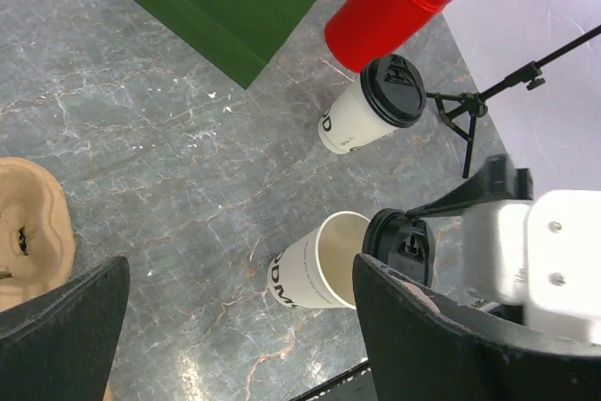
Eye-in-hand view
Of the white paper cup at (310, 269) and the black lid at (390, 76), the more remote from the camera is the black lid.
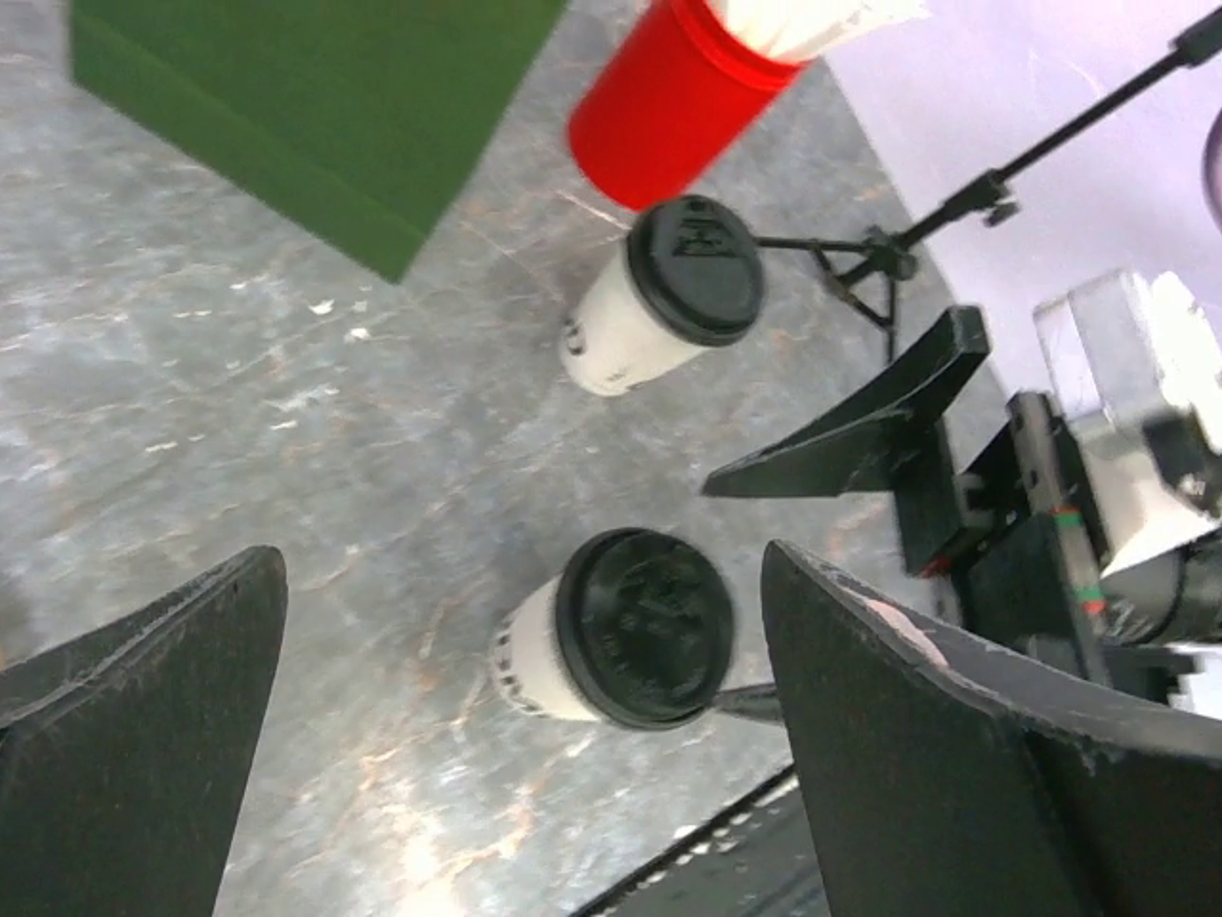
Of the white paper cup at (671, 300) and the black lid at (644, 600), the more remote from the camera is the white paper cup.
